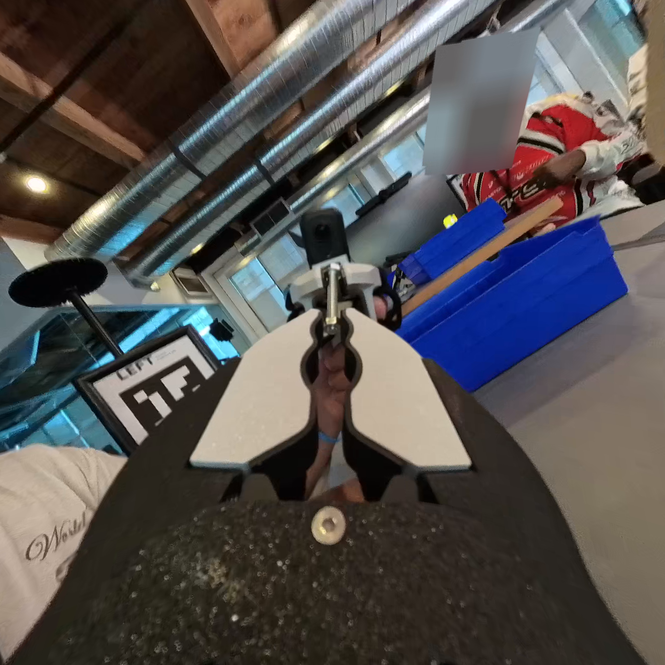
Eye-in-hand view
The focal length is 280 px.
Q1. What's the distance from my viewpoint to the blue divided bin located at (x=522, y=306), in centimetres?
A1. 34

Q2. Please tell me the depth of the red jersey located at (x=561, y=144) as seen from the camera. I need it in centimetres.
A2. 106

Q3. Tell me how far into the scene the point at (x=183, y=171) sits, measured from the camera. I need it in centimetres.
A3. 258

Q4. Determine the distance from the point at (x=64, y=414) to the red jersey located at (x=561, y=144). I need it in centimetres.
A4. 590

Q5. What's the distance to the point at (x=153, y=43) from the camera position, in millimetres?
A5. 2128

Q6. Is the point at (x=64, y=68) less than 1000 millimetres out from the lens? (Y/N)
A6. N

